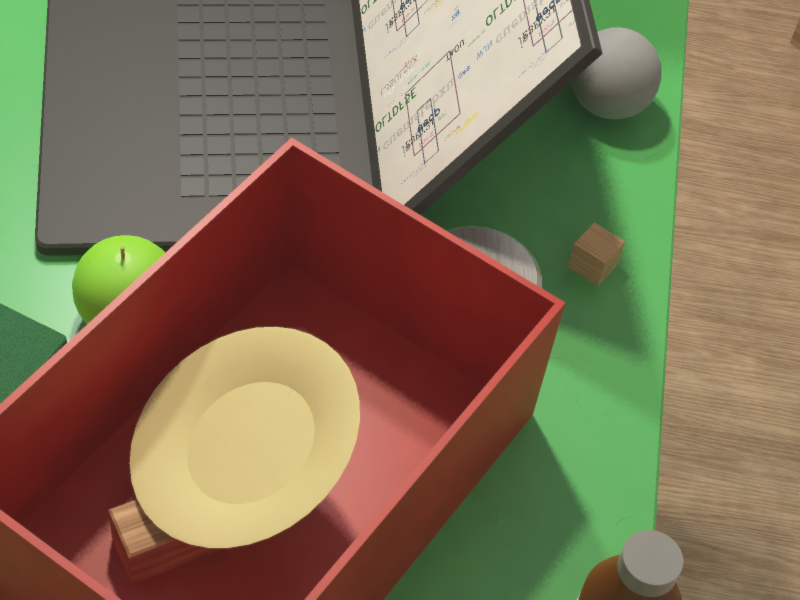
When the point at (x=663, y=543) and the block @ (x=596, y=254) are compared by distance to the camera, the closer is the point at (x=663, y=543).
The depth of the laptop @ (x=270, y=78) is 112.5cm.
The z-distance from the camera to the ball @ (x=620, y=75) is 109.7cm.
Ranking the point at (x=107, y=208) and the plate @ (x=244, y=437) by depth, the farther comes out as the point at (x=107, y=208).
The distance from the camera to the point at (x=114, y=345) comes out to 88.1cm.
